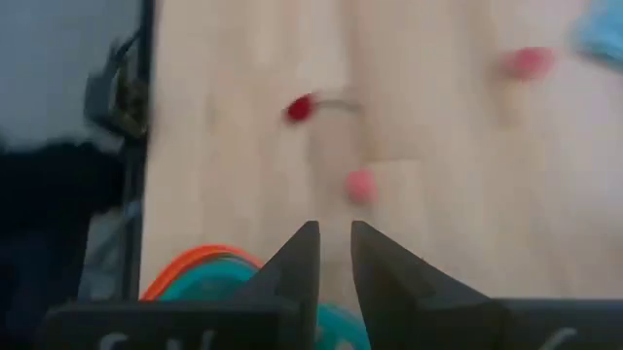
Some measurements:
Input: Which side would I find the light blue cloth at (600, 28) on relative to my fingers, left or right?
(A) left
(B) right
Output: B
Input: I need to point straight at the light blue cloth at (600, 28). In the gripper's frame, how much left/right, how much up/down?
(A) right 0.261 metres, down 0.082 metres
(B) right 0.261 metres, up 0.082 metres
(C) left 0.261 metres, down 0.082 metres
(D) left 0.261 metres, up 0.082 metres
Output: B
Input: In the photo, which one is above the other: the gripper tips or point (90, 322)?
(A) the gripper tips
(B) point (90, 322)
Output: A
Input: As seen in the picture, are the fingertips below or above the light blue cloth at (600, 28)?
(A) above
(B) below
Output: B
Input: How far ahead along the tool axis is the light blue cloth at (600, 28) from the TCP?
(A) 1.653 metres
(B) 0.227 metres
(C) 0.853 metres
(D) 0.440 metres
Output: B
